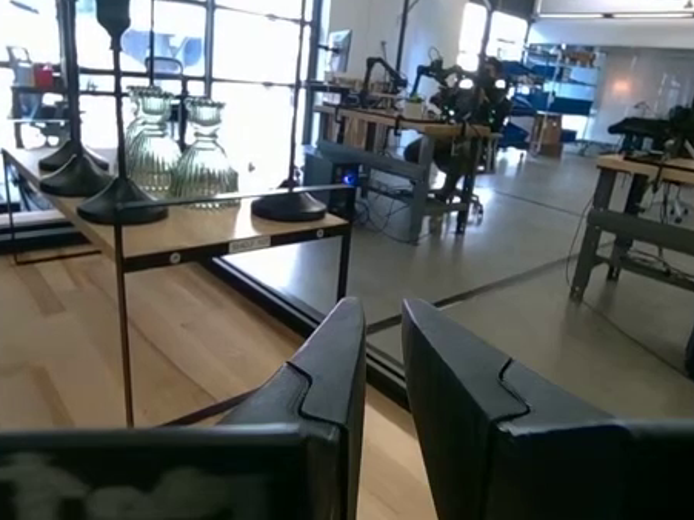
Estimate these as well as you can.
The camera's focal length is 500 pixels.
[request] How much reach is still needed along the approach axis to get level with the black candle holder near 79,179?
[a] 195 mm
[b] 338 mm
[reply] b
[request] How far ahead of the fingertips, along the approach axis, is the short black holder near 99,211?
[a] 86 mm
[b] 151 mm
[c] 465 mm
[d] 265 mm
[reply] d
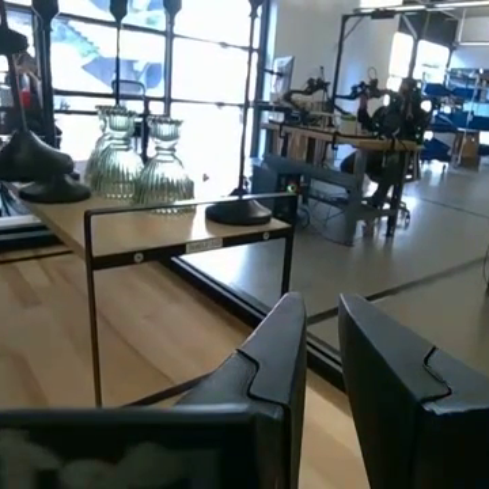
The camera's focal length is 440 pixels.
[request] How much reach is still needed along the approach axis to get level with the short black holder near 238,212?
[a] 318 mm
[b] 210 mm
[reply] a
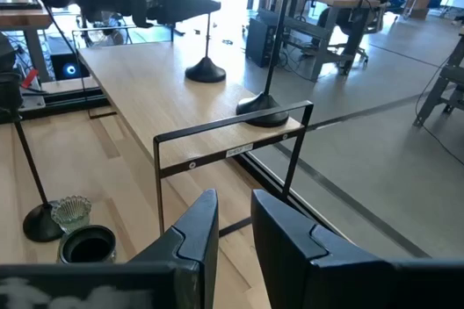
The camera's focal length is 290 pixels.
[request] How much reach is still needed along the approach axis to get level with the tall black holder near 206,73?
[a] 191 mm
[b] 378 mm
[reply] b
